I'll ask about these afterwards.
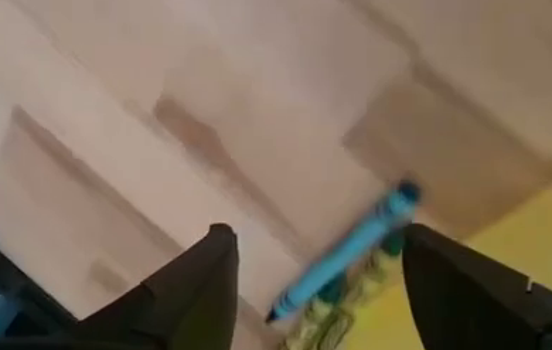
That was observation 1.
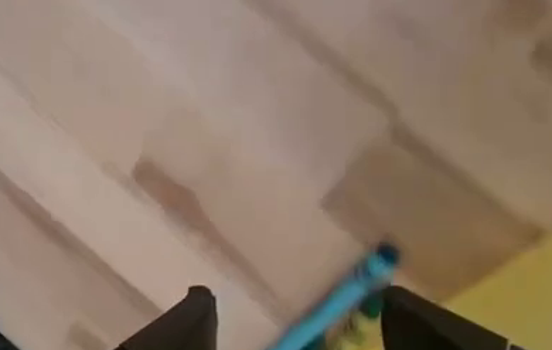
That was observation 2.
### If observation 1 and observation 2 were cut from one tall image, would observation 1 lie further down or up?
Down

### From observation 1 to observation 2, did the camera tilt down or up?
Up

